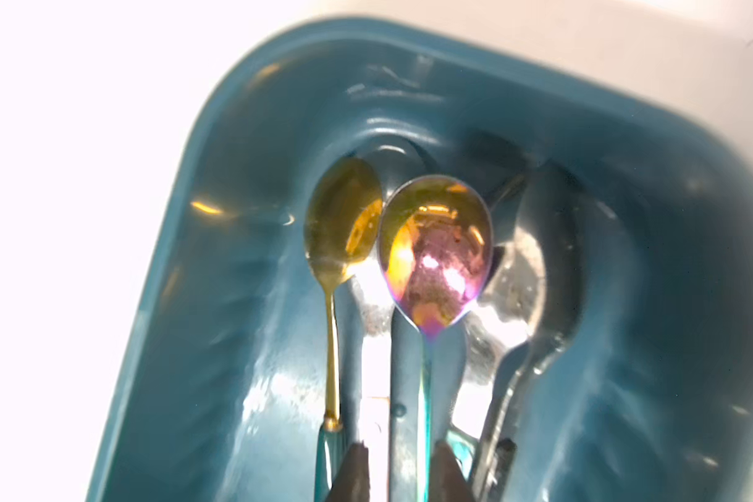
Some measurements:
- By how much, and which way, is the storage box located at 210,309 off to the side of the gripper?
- 6.6 cm to the left
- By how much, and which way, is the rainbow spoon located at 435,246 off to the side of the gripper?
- 1.6 cm to the right
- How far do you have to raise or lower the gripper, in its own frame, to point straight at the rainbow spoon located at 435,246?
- 2.1 cm up
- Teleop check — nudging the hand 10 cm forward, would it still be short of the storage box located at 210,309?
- no
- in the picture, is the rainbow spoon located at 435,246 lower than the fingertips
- no
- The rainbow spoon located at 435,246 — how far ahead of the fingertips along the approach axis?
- 6.1 cm
